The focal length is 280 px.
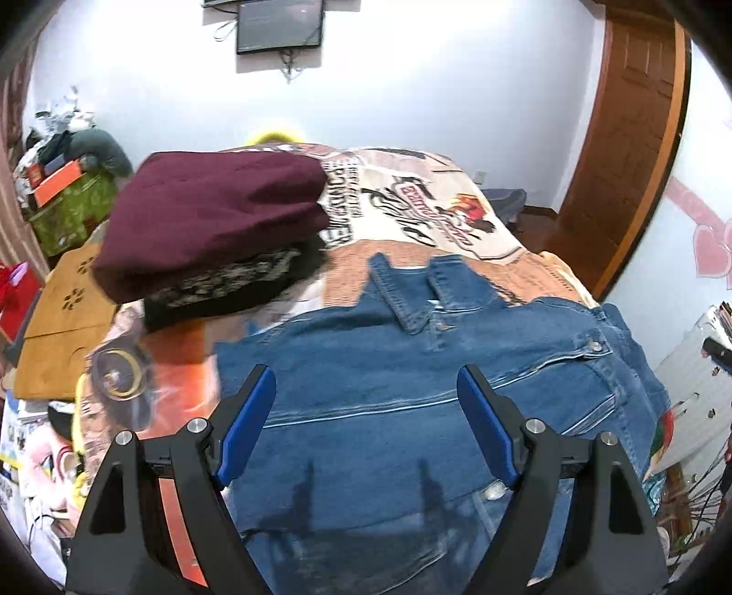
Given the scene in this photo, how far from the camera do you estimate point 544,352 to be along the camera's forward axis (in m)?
0.277

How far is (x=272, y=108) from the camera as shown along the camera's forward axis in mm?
1103

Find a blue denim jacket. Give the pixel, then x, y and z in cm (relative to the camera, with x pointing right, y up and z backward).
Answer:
(411, 389), at (4.5, -9.2, -26.8)

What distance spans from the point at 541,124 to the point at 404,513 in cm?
215.1

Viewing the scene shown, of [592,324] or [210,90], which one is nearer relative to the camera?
[592,324]

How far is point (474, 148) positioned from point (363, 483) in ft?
5.885

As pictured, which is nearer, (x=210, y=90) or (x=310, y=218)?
(x=310, y=218)

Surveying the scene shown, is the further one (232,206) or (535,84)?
(535,84)

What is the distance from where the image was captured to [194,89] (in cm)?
89.2

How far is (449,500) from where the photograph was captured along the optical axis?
6.91 inches

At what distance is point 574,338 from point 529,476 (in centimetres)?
30.9

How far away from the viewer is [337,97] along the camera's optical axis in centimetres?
113.9

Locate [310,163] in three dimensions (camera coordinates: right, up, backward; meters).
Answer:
(-0.064, 0.154, -0.296)

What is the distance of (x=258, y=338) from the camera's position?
12.49 inches

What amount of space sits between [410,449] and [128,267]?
0.299 metres

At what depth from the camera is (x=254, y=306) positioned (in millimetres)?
353

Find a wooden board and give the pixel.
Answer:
(63, 311)

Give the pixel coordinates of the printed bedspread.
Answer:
(411, 201)

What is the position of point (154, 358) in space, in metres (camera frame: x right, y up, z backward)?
(-0.259, -0.075, -0.269)

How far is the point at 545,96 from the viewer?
1.226 metres
